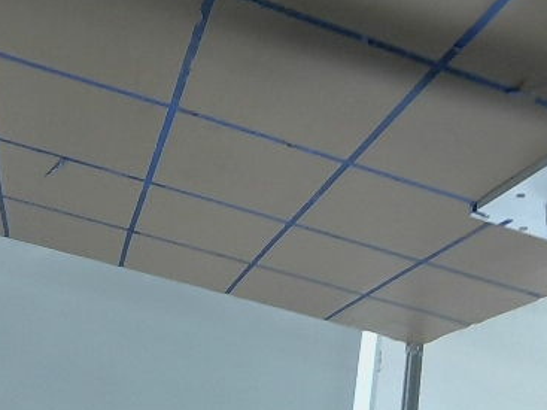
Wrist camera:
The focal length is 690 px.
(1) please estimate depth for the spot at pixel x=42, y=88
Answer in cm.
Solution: 88.3 centimeters
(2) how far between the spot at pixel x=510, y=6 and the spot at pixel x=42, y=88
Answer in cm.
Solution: 57.2 centimeters
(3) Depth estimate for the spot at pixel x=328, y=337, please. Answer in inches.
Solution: 103.5 inches
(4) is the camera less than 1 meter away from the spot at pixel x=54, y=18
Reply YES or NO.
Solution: YES
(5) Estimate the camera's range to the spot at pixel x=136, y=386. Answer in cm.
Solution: 241.2 centimeters
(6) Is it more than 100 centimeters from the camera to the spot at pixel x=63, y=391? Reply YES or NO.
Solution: YES
